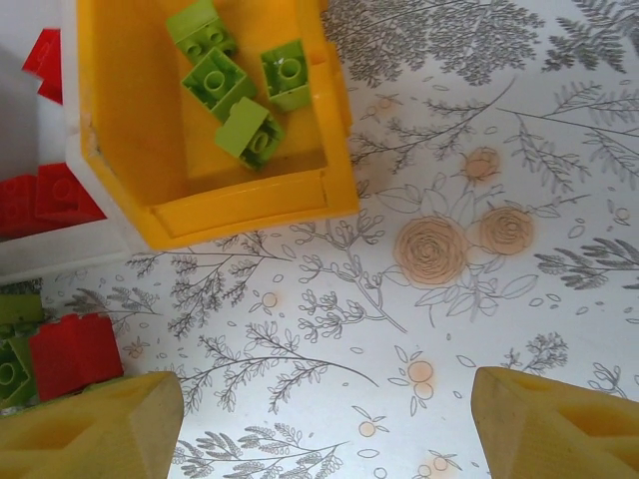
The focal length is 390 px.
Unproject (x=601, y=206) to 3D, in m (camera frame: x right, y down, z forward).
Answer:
(0.145, -0.017, 0.200)

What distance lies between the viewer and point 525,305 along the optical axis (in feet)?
0.661

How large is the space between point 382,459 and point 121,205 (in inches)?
7.51

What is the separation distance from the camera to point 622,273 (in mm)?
194

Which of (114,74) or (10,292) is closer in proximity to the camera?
(114,74)

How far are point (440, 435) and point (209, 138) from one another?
0.729 feet

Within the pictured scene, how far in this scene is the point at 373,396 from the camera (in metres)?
0.212

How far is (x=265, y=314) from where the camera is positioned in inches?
9.15

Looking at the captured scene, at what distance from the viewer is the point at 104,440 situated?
2.48 inches

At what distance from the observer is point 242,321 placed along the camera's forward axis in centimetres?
23.5

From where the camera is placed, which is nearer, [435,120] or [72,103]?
[72,103]

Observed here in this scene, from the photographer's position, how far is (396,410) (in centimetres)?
20.8

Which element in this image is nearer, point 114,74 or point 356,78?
point 114,74

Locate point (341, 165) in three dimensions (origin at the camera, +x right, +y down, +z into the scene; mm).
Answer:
(9, -34, 182)

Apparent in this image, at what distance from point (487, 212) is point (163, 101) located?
0.669ft

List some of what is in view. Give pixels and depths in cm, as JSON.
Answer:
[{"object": "orange-yellow bin", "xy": [249, 215], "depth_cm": 20.4}]

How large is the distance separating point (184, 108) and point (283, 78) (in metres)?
0.079

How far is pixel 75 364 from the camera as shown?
22.1cm
